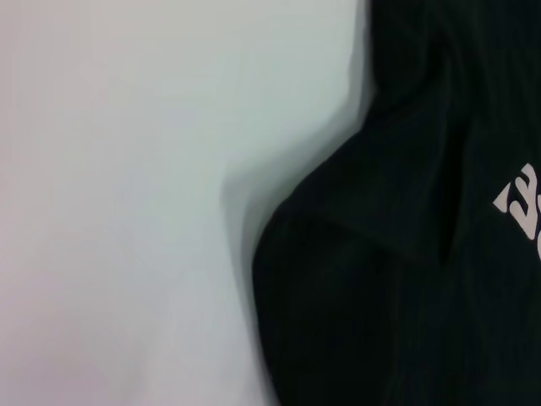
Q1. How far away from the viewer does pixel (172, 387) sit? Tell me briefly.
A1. I'd estimate 6.6 inches.

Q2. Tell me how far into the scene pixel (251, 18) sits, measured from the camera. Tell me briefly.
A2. 8.3 inches from the camera.

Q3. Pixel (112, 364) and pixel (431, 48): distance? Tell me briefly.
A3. approx 8.9 inches

